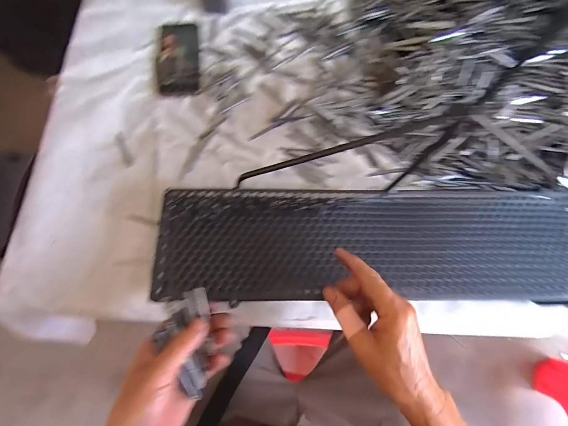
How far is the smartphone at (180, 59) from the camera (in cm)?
49.5
